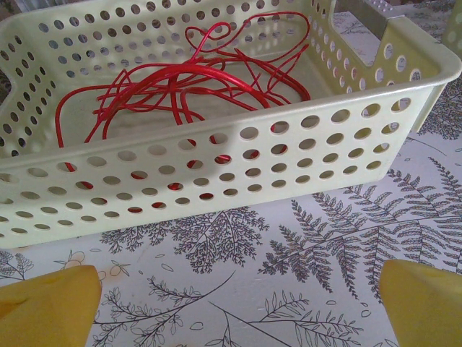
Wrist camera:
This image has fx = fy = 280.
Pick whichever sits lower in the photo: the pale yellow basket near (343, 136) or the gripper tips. the gripper tips
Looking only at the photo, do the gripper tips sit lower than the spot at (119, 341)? no
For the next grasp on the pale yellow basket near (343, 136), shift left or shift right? right
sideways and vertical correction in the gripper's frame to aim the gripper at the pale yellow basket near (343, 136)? right 2.2 in, up 1.0 in
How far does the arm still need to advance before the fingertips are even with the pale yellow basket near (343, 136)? 2.7 in
